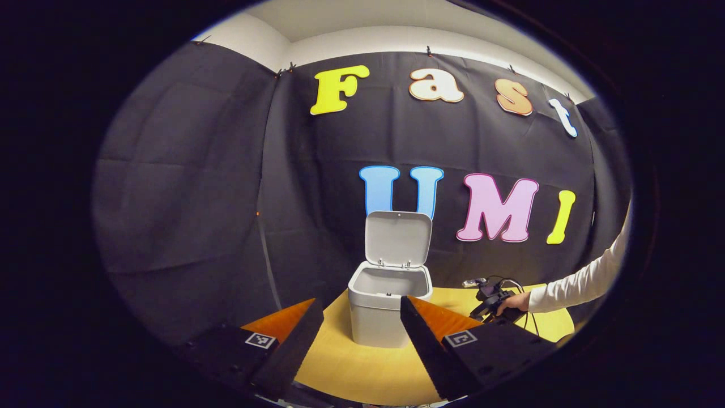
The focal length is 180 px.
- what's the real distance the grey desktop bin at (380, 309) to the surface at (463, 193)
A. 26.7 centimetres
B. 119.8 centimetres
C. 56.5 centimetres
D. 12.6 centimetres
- C.
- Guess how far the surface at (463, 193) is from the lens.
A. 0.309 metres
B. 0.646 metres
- B.
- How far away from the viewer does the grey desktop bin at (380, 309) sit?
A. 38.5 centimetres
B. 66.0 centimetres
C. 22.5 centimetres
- A.
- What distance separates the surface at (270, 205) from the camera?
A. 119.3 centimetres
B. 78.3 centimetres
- B.
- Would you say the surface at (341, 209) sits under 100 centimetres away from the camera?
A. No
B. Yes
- B.
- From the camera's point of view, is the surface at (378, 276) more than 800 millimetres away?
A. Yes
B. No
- B.
